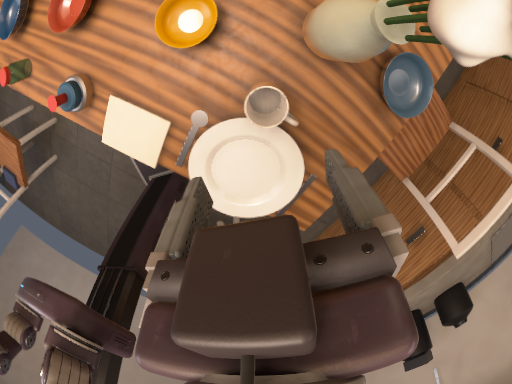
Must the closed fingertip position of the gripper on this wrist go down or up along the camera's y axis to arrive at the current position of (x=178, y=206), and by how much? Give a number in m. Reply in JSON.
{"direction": "down", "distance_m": 0.021}

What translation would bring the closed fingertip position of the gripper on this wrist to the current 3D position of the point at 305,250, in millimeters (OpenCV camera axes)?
(11, 32, -88)

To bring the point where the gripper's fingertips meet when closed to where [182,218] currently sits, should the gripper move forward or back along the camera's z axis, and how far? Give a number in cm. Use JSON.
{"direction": "back", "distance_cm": 3.9}

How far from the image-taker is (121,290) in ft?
1.69

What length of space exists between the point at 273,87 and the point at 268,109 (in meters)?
0.10

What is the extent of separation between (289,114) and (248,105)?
8.4 centimetres

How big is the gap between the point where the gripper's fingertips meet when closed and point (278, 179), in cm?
35.6

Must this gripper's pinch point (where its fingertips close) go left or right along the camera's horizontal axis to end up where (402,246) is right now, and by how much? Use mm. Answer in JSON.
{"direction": "right", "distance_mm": 54}

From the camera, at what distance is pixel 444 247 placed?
0.74m

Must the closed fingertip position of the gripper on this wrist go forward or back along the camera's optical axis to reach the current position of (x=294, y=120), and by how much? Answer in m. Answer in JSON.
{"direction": "forward", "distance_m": 0.194}

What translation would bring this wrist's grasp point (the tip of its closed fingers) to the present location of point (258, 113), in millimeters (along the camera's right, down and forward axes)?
(-2, -151, 245)

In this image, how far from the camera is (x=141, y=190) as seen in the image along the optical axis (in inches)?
59.20

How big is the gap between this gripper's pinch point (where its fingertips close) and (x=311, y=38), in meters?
0.26

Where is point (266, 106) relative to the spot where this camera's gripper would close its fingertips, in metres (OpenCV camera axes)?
(0.015, -0.166, 0.241)

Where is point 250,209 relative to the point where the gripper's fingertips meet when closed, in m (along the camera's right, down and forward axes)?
(-0.022, 0.058, 0.396)

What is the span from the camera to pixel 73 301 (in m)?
0.26

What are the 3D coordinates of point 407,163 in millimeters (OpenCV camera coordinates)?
(733, -138, 796)

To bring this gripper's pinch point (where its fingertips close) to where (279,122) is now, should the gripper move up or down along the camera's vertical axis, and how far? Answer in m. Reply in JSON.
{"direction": "up", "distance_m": 0.110}

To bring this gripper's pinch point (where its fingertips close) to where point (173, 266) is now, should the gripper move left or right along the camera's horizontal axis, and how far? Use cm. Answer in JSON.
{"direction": "left", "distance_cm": 4.1}

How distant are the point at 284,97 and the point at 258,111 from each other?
0.332 ft
